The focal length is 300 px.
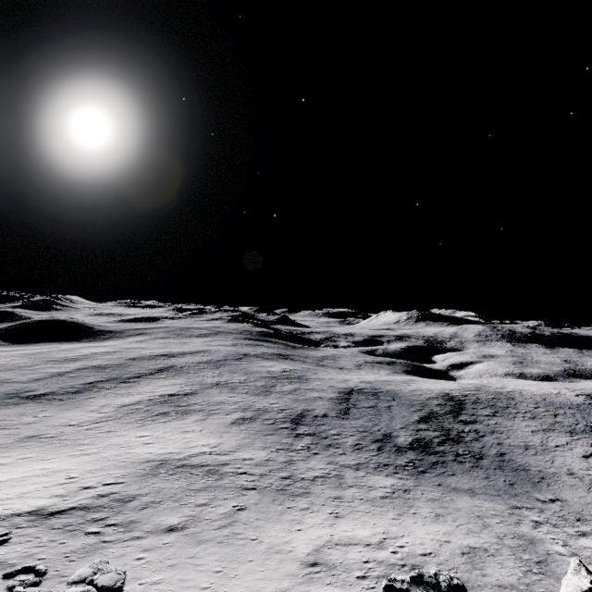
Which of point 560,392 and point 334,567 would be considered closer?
point 334,567

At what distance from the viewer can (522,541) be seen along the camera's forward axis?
20672 mm

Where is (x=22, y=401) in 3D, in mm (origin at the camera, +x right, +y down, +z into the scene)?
(-44585, 17276, 48281)

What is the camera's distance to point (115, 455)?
2703 cm

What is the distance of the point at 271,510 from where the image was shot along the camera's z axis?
19.8m

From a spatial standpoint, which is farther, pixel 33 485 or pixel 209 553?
pixel 33 485

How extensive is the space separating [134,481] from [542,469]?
4083 cm

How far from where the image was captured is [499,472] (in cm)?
3153

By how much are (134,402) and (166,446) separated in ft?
73.4

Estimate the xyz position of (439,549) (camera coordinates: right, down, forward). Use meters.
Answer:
(8.73, 15.41, 17.97)

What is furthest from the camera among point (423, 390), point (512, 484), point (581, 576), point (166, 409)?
point (423, 390)

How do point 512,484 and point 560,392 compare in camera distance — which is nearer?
point 512,484

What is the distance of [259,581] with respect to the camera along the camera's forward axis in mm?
13297

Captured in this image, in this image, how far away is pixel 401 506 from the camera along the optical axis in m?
23.3

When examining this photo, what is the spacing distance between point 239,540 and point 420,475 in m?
20.8

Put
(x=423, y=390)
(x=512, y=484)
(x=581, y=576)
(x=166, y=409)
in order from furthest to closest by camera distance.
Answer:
1. (x=423, y=390)
2. (x=166, y=409)
3. (x=512, y=484)
4. (x=581, y=576)

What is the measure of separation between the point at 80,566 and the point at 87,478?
10.5 metres

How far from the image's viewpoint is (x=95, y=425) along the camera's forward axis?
38.6 metres

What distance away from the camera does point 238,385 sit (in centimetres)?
5747

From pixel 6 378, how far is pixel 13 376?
4.93 ft

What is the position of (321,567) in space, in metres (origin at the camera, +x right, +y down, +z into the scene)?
(1.27, 13.60, 14.83)

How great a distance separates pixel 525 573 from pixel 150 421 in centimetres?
3921

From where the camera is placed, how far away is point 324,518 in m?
19.7
